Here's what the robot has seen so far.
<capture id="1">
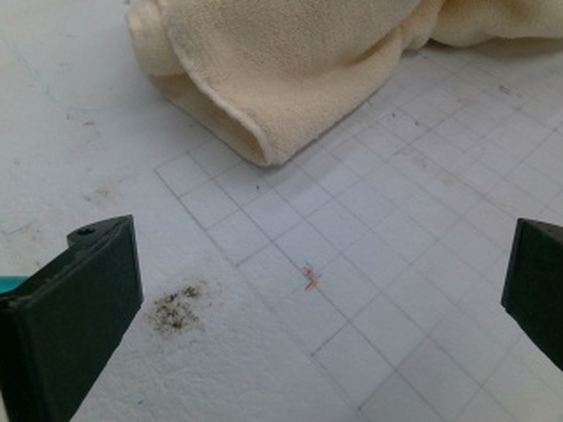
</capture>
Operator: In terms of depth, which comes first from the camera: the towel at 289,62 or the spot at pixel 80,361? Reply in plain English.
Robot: The spot at pixel 80,361 is in front.
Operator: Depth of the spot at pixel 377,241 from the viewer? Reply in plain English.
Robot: It's about 17.1cm away.
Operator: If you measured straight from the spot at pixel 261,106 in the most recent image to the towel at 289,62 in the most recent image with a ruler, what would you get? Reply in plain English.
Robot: Roughly 3.6cm.
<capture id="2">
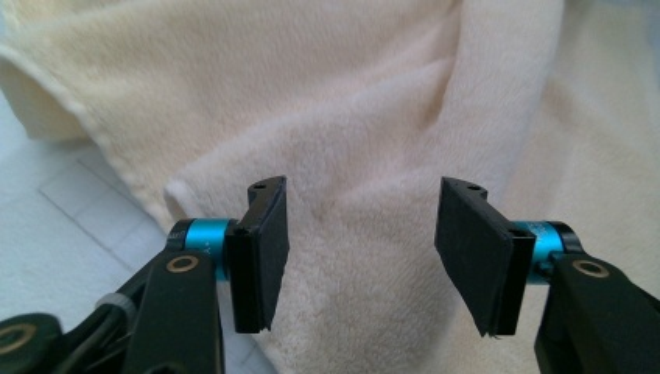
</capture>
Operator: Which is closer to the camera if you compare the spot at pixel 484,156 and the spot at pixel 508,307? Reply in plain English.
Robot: The spot at pixel 508,307, it seems.
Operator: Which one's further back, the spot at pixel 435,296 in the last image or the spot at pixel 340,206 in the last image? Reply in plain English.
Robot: The spot at pixel 340,206 in the last image is farther.
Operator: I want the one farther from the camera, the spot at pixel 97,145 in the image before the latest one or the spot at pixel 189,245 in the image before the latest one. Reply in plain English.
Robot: The spot at pixel 97,145 in the image before the latest one sits farther back.
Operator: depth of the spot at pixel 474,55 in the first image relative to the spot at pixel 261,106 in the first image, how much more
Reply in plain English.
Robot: The spot at pixel 474,55 in the first image is farther by 8.6cm.
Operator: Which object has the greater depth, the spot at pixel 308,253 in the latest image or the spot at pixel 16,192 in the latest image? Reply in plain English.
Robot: The spot at pixel 16,192 in the latest image, it's more distant.
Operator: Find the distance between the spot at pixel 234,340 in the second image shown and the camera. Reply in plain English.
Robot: Looks like 11.6cm.
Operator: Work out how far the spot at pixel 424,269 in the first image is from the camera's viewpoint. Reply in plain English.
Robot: 16.4cm from the camera.
